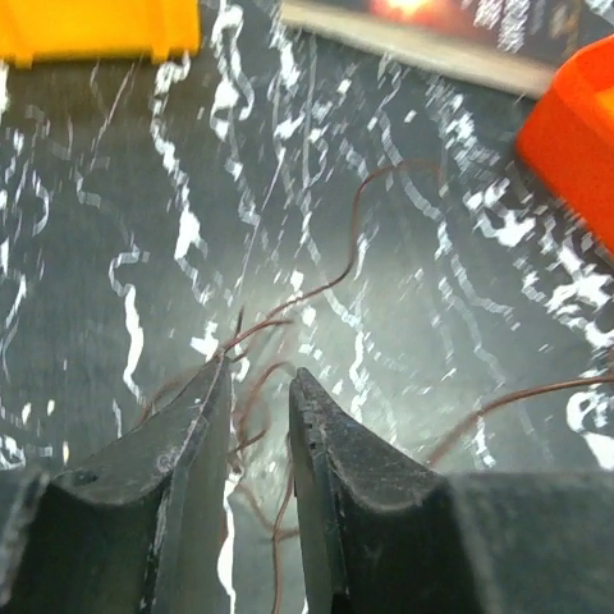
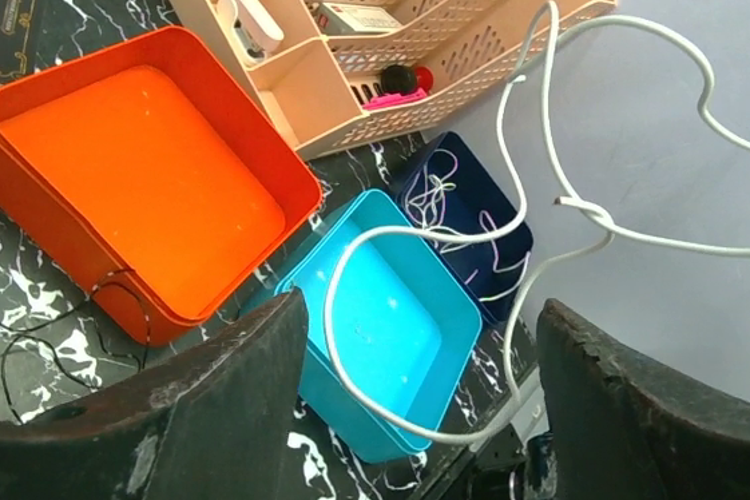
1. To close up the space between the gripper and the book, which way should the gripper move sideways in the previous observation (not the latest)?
right
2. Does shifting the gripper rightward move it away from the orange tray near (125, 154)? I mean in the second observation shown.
Yes.
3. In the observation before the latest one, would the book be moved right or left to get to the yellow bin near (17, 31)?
left
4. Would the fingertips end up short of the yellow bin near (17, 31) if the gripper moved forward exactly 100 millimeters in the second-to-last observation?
Yes.
